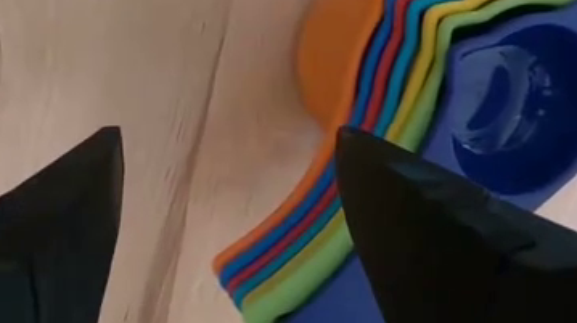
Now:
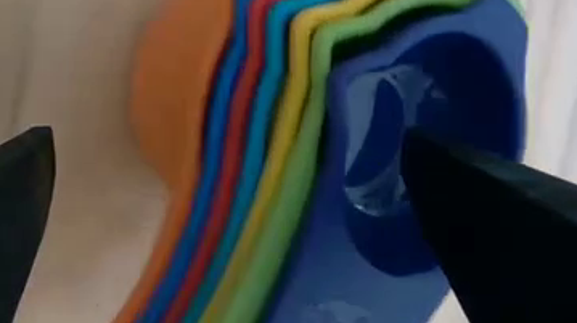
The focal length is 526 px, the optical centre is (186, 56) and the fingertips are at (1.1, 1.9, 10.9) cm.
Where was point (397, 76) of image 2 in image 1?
[504, 53]
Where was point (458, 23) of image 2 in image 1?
[554, 18]
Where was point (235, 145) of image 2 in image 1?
[378, 95]
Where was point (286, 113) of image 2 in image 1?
[416, 76]
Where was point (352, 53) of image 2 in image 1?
[467, 36]
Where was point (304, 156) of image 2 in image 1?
[425, 108]
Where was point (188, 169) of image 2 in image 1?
[346, 105]
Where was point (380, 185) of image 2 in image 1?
[488, 131]
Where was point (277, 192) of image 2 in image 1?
[402, 131]
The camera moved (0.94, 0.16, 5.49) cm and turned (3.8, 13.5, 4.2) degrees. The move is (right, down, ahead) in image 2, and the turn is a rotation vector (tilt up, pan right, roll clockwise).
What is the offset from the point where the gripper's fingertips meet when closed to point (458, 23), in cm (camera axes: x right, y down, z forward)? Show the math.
In image 1: (554, 18)
Lens distortion: small
Corrected for the turn = (554, 18) rotated by (-3.8, -13.5, -4.2) degrees = (390, 36)
Shift in x = 390 − 458 = -68 px
Pixels from centre = 390 − 186 = 204 px
Depth = (focal length × move right − pixels from centre × move ahead) ÷ shift = (526 × 0.94 − 204 × 5.49) ÷ (-68) = (494.44 − 1119.96) ÷ (-68) = -625.52 ÷ (-68) = 9.2 cm
Right of the camera = (x − centre x) × depth ÷ focal length = (458 − 186) × 9.2 ÷ 526 = 4.8 cm
Down from the camera = (y − centre y) × depth ÷ focal length = (23 − 56) × 9.2 ÷ 526 = -0.6 cm
Offset = (right, down, depth) − fingertips = (4.8, -0.6, 9.2) − (1.1, 1.9, 10.9) = (3.7, -2.5, -1.7) cm
Is that point where the fingertips would close? no
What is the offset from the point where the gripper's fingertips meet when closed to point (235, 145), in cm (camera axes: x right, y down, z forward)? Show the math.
In image 1: (378, 95)
Lens distortion: small
Corrected for the turn = (378, 95) rotated by (-3.8, -13.5, -4.2) degrees = (251, 118)
Shift in y = 118 − 145 = -27 px
Pixels from centre = 118 − 56 = 62 px
Depth = (focal length × move down − pixels from centre × move ahead) ÷ shift = (526 × 0.16 − 62 × 5.49) ÷ (-27) = (84.16 − 340.38) ÷ (-27) = -256.22 ÷ (-27) = 9.5 cm
Right of the camera = (x − centre x) × depth ÷ focal length = (235 − 186) × 9.5 ÷ 526 = 0.9 cm
Down from the camera = (y − centre y) × depth ÷ focal length = (145 − 56) × 9.5 ÷ 526 = 1.6 cm
Offset = (right, down, depth) − fingertips = (0.9, 1.6, 9.5) − (1.1, 1.9, 10.9) = (-0.2, -0.3, -1.4) cm
Is that point where the fingertips would close? yes
